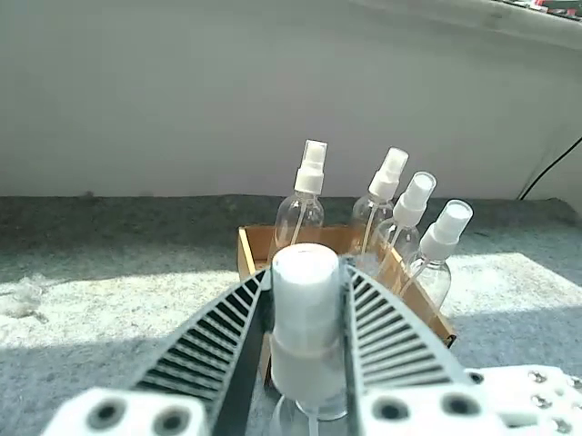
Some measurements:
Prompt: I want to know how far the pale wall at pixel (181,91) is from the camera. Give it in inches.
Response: 17.2 inches

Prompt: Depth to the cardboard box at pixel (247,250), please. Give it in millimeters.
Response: 374 millimeters

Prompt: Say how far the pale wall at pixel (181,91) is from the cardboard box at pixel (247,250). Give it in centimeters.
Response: 19.1 centimeters

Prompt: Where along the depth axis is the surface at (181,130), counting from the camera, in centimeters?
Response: 46.1 centimeters

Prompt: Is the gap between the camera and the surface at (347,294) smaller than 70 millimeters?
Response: nope

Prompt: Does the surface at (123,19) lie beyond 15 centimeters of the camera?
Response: yep

